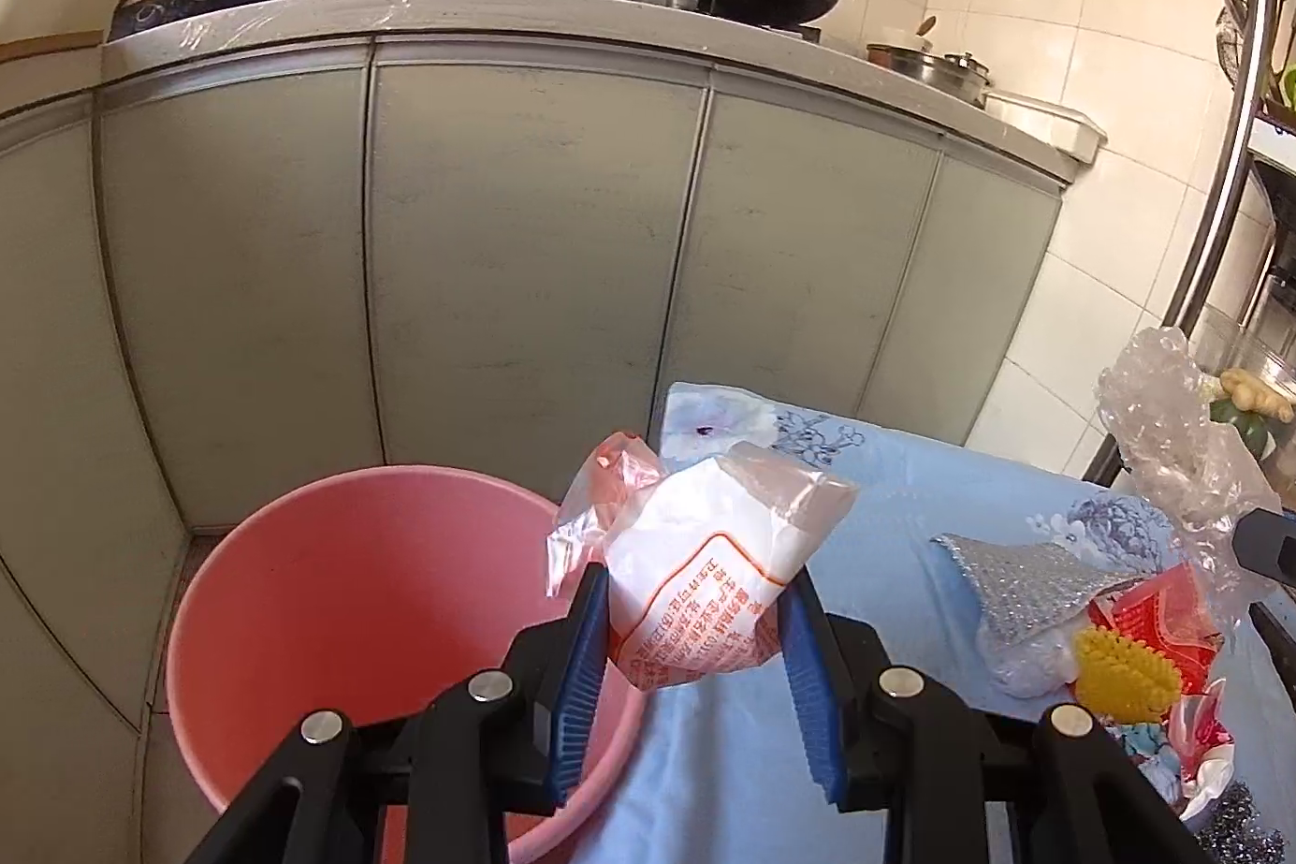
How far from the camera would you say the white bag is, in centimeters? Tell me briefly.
10.4 cm.
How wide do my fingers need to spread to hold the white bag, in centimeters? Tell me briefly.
3.5 cm wide.
